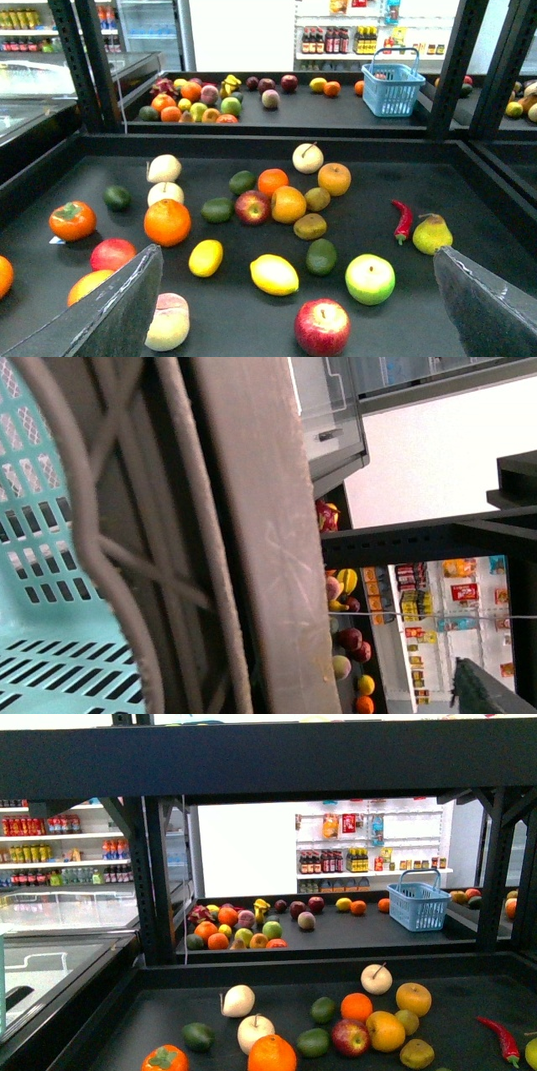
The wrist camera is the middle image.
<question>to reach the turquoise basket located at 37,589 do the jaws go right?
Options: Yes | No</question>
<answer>No</answer>
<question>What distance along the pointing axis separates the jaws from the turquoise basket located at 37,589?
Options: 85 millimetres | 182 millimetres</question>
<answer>182 millimetres</answer>
